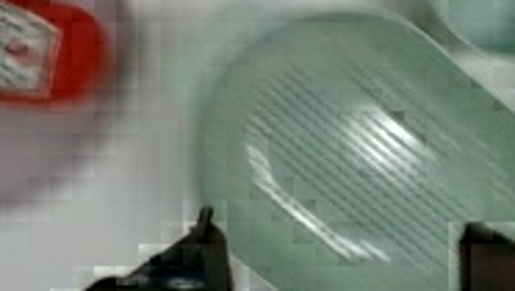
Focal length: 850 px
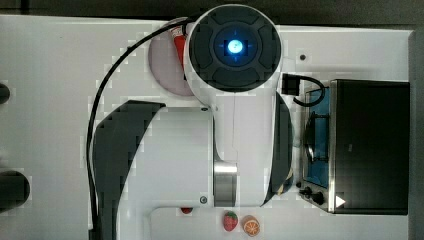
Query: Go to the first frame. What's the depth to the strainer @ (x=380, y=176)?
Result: Around 21.8 inches.
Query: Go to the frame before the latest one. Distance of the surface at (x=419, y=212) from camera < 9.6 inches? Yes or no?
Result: No.
